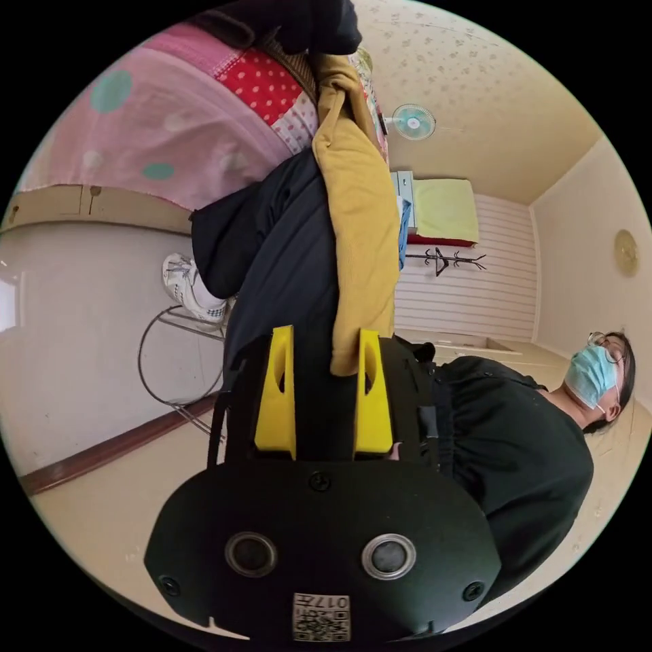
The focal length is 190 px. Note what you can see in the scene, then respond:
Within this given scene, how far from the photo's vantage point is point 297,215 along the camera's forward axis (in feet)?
0.705

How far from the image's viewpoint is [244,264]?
37.6 cm

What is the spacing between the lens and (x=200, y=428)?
609 mm

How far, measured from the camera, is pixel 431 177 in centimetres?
208.9

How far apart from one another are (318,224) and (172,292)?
632 mm

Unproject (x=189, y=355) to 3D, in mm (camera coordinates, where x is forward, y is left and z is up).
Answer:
(721, 626, -102)

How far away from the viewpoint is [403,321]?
3011mm

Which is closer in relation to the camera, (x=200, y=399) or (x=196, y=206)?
(x=196, y=206)

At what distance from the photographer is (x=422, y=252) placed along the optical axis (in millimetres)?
2603

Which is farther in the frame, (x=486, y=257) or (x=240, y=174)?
(x=486, y=257)

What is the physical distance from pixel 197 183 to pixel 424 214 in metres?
2.920

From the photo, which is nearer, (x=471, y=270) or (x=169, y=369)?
(x=169, y=369)

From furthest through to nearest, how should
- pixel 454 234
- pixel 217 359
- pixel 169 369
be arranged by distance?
1. pixel 454 234
2. pixel 217 359
3. pixel 169 369

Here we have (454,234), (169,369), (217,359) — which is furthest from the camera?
(454,234)

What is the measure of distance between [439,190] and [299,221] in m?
3.161

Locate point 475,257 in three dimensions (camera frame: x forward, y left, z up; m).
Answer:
(2.374, -2.299, 1.181)

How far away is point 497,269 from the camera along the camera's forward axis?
2.279 meters

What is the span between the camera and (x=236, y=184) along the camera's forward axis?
0.290m

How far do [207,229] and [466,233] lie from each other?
309.4 cm

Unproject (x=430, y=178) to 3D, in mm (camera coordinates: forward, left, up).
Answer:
(2104, -1546, 2349)

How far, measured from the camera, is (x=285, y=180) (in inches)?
9.42

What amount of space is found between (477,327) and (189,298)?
139.63 inches

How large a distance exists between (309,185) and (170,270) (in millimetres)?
603
